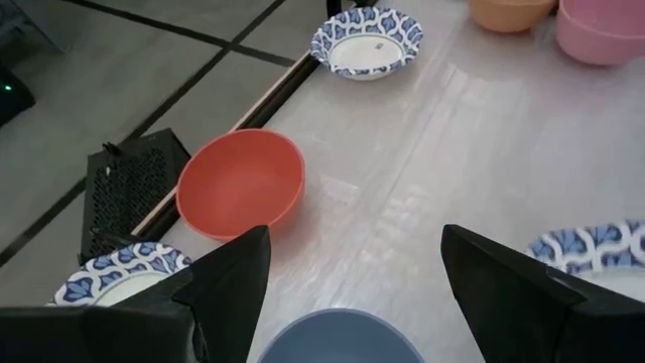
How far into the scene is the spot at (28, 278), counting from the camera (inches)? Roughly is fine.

About 45 inches.

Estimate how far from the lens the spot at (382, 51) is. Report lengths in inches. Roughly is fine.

Its depth is about 23 inches.

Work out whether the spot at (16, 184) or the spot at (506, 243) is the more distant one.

The spot at (16, 184) is more distant.

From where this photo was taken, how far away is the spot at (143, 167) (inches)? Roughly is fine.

About 31 inches.

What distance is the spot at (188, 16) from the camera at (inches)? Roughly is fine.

It's about 80 inches away.

